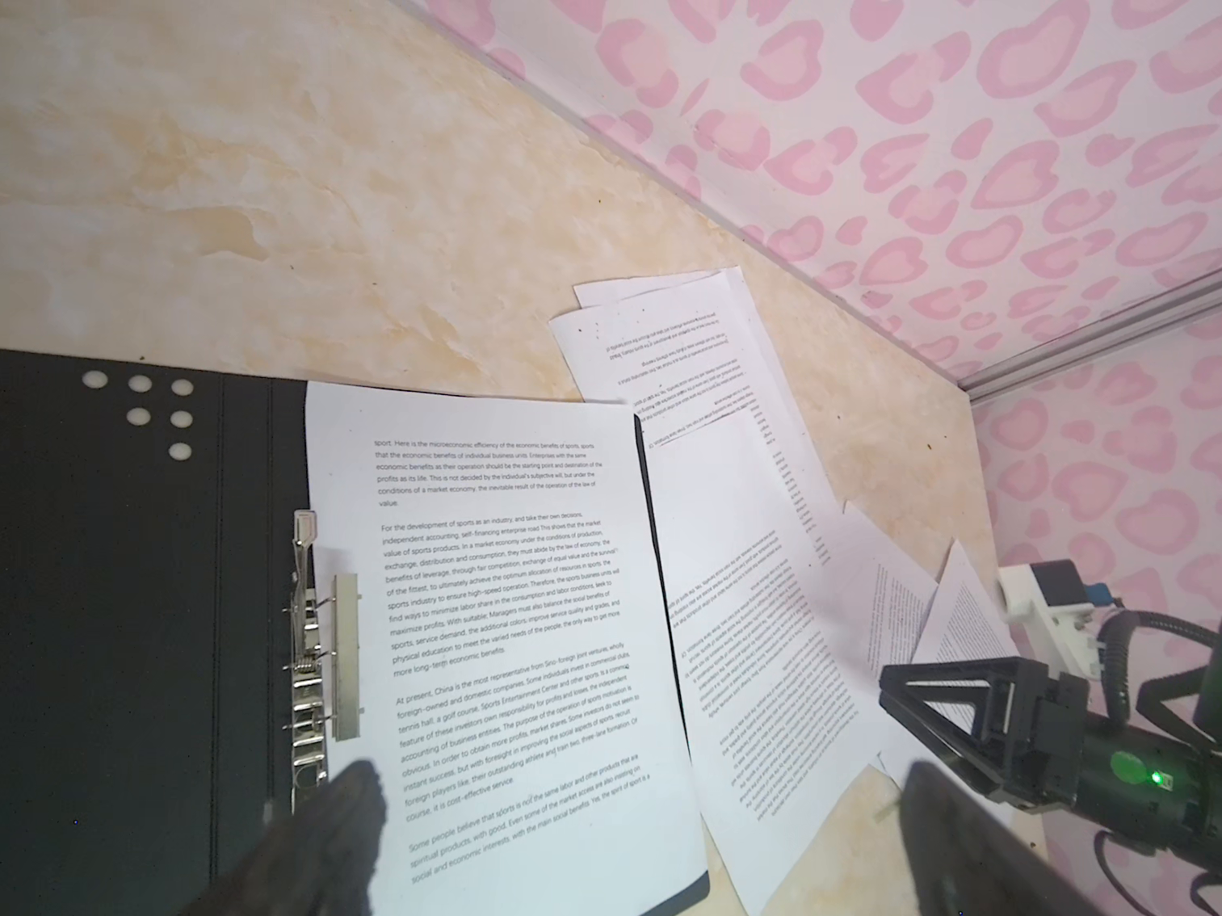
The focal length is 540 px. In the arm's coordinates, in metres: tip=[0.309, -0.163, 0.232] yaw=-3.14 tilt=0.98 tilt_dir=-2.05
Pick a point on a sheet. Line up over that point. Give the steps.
Sheet: at (782, 737)
Where the gripper would land: (366, 738)
Gap right in the picture ≈ 0.294 m
Gap up in the picture ≈ -0.009 m
Picture right, in the arm's axes = (cos(yaw), sin(yaw)) = (cos(-3.14), sin(-3.14)) = (-1.000, -0.002)
Picture up, in the arm's axes = (-sin(yaw), cos(yaw)) = (0.002, -1.000)
Move = gap right × picture right + gap up × picture up = 0.294 × (-1.000, -0.002) + (-0.009) × (0.002, -1.000) = (-0.294, 0.008) m
Target = tip + move = (0.309, -0.163) + (-0.294, 0.008) = (0.015, -0.155) m
Length of the move = √((-0.294)² + 0.008²) = 0.294 m
Lined up before the move (within 0.02 m)? 0.294 ≥ 0.02, so no
